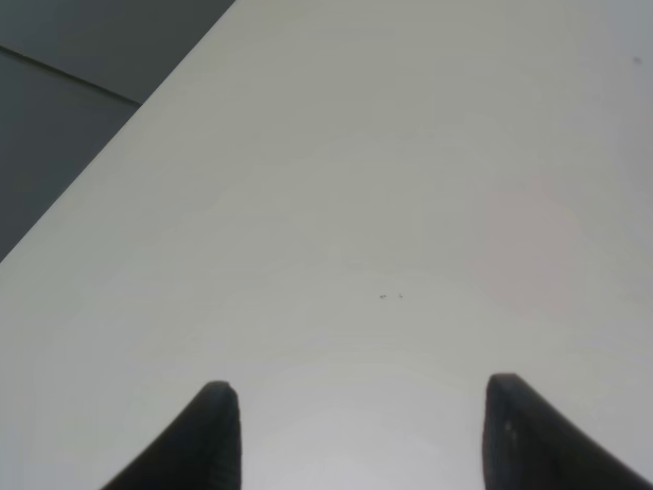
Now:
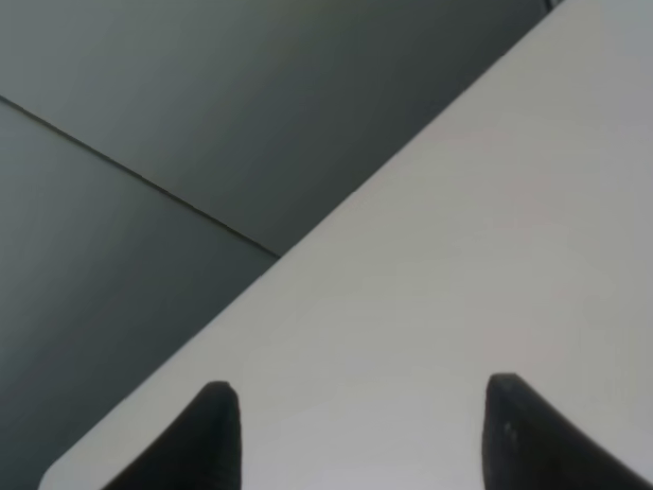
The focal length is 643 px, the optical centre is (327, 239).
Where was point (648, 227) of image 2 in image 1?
[620, 52]
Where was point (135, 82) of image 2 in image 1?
out of view
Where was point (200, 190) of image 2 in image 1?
[37, 44]
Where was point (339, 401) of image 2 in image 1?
[238, 308]
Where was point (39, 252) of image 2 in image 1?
out of view
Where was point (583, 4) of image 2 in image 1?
out of view
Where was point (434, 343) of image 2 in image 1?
[348, 228]
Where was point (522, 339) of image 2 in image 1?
[457, 216]
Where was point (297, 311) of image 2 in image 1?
[176, 198]
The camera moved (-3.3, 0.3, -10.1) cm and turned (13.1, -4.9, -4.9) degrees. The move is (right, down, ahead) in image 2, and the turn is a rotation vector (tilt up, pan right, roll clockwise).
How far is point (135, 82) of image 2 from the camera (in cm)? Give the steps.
In image 1: out of view, so can't triangulate
Depth by eye ≈ 44.1 cm
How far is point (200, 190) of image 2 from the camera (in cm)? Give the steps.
In image 1: (37, 44)
Lens distortion: small
Corrected for the turn = (37, 44) rotated by (-13.1, 4.9, 4.9) degrees = (122, 180)
Parallax in x = 122 - 200 = -78 px
Pixels from centre = 122 - 327 = -205 px
Depth = (focal length × move right - pixels from centre × move ahead) / parallax = (643 × (-3.3) - (-205) × (-10.1)) / (-78) = (-2121.9 - 2070.5) / (-78) = -4192.4 / (-78) = 53.7 cm
